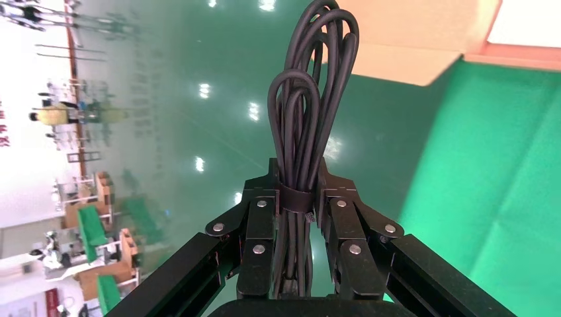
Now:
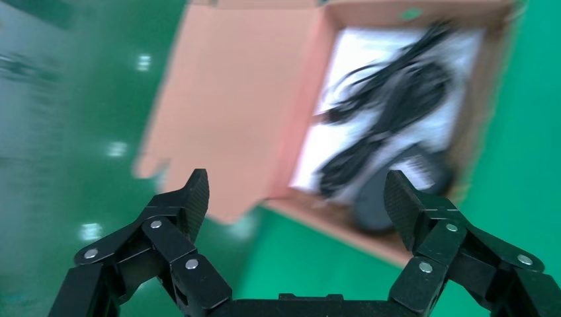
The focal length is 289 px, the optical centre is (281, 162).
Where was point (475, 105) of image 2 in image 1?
out of view
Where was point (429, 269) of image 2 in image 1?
on the gripper
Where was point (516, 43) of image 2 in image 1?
out of view
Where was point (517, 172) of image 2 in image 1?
out of view
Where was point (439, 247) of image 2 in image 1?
on the gripper
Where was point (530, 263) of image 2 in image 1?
on the gripper
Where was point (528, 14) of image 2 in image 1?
out of view
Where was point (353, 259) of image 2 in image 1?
out of view
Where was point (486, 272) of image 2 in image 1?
on the gripper
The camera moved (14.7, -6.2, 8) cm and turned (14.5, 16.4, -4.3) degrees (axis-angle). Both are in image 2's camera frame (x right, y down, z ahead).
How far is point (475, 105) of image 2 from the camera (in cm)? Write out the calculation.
In image 1: out of view, so can't triangulate
Estimated depth ≈ 25.3 cm
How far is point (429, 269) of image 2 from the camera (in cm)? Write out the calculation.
In image 1: it moves with the camera, so can't triangulate
Estimated depth ≈ 8.3 cm
